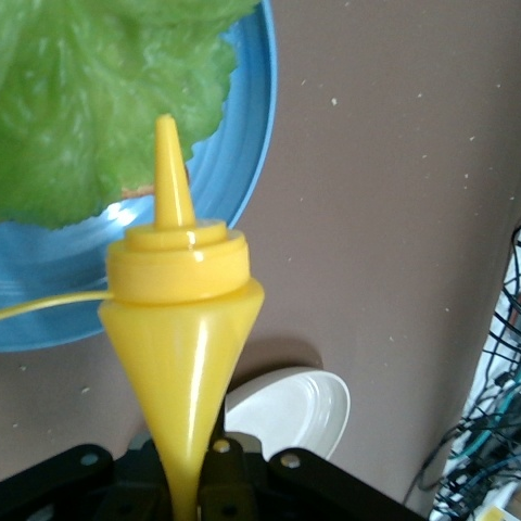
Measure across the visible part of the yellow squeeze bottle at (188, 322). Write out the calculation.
Physical size ≈ 3.8 cm
Endpoints: (111, 299), (245, 340)
Size in pixels = sqrt((245 - 111)^2 + (340 - 299)^2) = 140 px
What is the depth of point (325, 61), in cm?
23.3
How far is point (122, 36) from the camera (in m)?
0.134
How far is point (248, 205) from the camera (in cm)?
25.0
